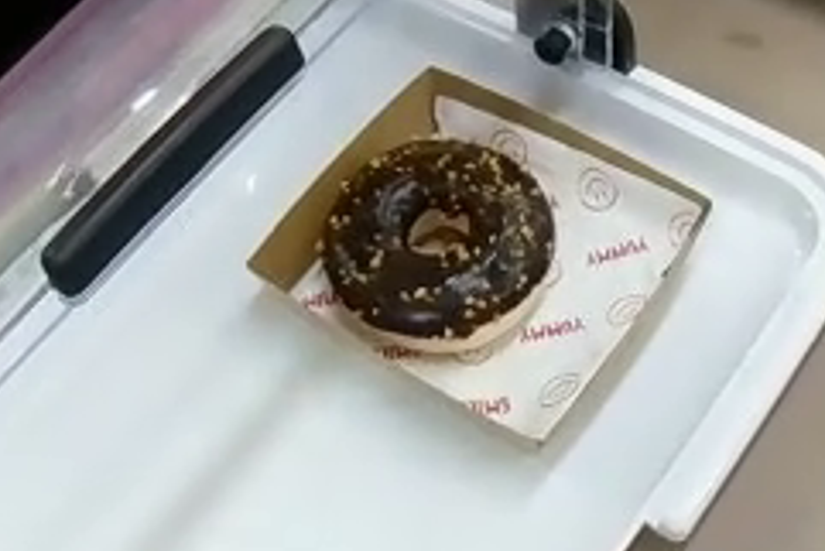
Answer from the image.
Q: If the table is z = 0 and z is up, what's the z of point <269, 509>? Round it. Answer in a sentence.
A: It's 0 centimetres up.
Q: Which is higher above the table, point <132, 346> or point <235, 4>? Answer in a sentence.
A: Point <235, 4> is higher.
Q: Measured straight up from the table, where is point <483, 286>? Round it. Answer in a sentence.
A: It's 3 centimetres up.
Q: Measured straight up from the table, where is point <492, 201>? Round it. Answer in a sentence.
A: Its height is 4 centimetres.
